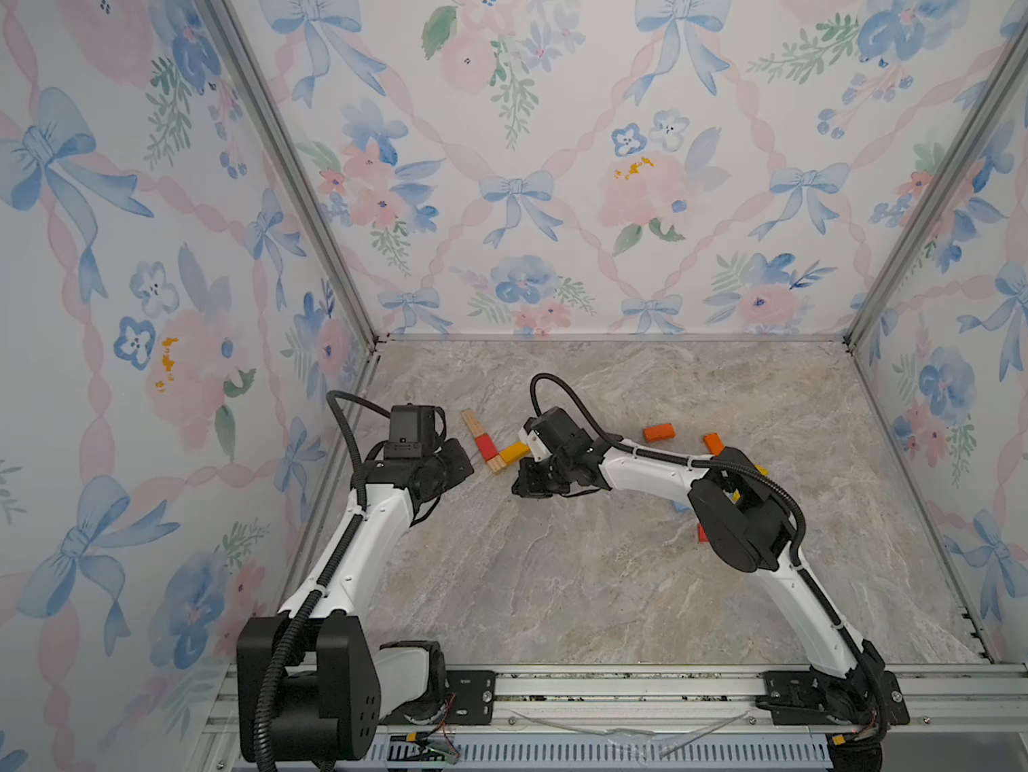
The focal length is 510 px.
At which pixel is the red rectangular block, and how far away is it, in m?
(486, 447), 1.035 m
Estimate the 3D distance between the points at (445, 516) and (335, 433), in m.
0.364
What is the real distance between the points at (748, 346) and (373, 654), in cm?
103.5
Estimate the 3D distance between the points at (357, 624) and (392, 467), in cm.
22.2
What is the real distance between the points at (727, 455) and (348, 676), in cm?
46.1
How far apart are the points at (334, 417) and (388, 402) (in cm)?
52.2
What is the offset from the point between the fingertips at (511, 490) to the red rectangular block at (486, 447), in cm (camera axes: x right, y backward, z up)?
-6.1, -6.8, 7.4
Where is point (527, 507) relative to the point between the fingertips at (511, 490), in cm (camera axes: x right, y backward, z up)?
3.1, 1.1, -3.1
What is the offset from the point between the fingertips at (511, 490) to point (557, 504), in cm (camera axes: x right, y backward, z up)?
8.7, 0.6, -2.6
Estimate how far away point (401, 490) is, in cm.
57.7
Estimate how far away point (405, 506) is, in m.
0.578
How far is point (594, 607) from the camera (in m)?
0.845
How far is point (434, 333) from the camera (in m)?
1.264
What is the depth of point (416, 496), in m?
0.607
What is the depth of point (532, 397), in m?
0.908
